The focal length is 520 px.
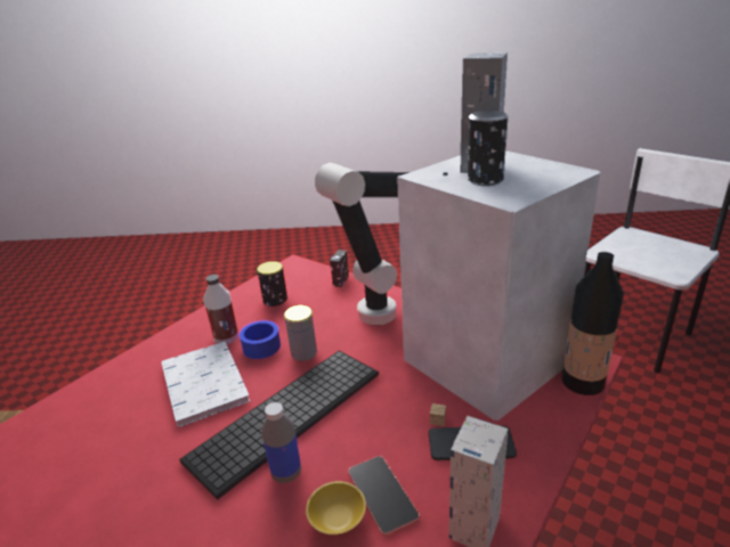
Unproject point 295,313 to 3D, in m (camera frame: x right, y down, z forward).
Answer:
(-0.162, 0.095, 1.219)

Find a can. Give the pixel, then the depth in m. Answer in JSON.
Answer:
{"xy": [272, 284], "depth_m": 1.445}

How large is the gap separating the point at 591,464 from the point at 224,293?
1483mm

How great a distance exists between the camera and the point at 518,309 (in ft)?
3.103

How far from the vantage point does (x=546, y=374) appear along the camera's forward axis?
112.5 cm

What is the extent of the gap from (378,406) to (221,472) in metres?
0.338

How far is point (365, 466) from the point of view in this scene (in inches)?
37.79

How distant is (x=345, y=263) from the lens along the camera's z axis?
1564 millimetres

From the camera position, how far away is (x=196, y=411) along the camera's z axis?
3.608 ft

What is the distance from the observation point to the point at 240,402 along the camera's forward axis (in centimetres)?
113.8

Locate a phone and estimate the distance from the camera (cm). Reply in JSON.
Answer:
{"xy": [383, 496], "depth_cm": 90.2}

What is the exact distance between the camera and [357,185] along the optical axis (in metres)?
1.154

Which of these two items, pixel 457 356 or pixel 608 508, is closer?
pixel 457 356

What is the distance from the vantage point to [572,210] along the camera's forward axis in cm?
94.7

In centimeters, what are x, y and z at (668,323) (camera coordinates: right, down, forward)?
(127.7, 20.8, 218.3)

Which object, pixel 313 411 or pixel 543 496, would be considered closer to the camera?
pixel 543 496

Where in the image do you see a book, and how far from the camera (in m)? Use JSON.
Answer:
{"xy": [203, 383], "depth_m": 1.179}

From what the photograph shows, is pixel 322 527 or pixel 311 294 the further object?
pixel 311 294

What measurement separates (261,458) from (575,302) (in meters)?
0.682

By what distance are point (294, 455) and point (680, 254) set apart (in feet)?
6.832
